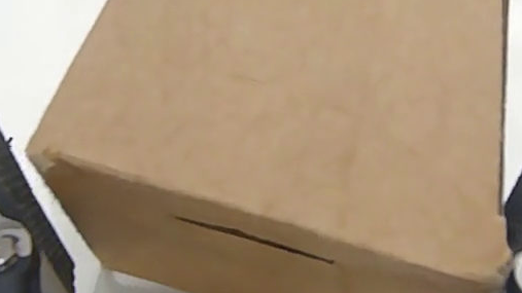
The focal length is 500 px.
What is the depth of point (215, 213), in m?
0.079
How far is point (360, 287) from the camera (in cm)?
9.4
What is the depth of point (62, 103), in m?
0.081
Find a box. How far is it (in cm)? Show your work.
Position in the image: (270, 125)
Opposite edges: (85, 41), (500, 163)
Span in the image = sqrt((500 - 85)**2 + (163 - 41)**2) = 433 px
True span ~ 7.8 cm
Distance from the camera = focal length * true span / span in the image = 500 * 7.8 / 433 = 9.0 cm
